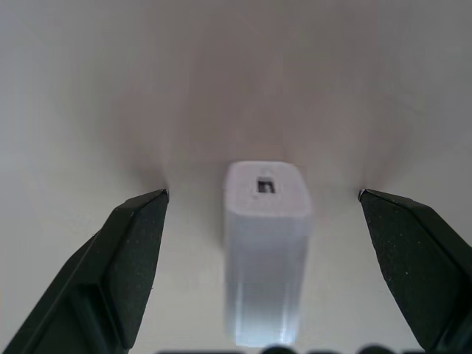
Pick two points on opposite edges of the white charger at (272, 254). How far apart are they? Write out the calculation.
Actual span ≈ 2.3 cm
Edges: (225, 254), (306, 254)
Span in the image = 306 − 225 = 81 px
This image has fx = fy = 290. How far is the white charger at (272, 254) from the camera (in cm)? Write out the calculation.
Depth = focal length × actual span / span in the image = 290 × 2.3 / 81 = 8.2 cm
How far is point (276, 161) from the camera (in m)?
0.100
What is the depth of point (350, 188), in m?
0.105
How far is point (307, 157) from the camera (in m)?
0.100
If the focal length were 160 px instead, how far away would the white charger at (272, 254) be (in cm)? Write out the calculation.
Depth = focal length × actual span / span in the image = 160 × 2.3 / 81 = 4.5 cm
